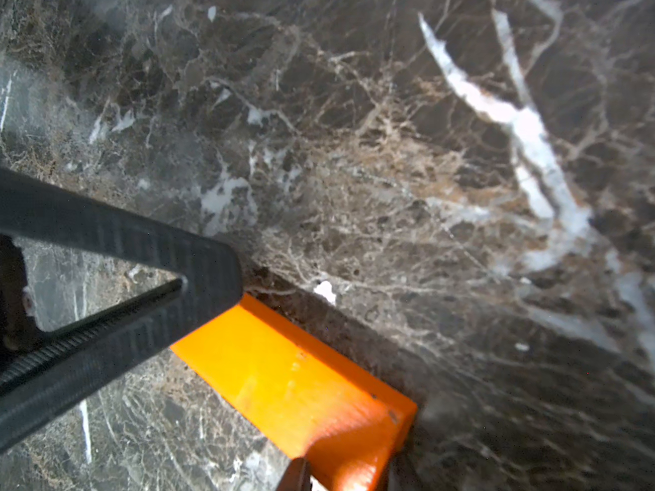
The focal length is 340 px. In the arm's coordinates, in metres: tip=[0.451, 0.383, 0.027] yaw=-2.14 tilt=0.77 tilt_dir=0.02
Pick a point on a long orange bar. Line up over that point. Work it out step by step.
Long orange bar: at (334, 416)
Spot straight below the gripper: (346, 470)
Gap right in the image ~ -0.001 m
Gap up in the image ~ 0.015 m
Image right, in the arm's axes = (cos(yaw), sin(yaw)) = (cos(-2.14), sin(-2.14)) = (-0.539, -0.842)
Image up, in the arm's axes = (-sin(yaw), cos(yaw)) = (0.842, -0.539)
Move = gap right * image right + gap up * image up = -0.001 * (-0.539, -0.842) + 0.015 * (0.842, -0.539) = (0.013, -0.007) m
New position = tip + move = (0.451, 0.383) + (0.013, -0.007) = (0.464, 0.376) m
Distance to move = sqrt(0.013**2 + (-0.007)**2) = 0.015 m
Already lined up (within 0.02 m)? 0.015 < 0.02, so yes
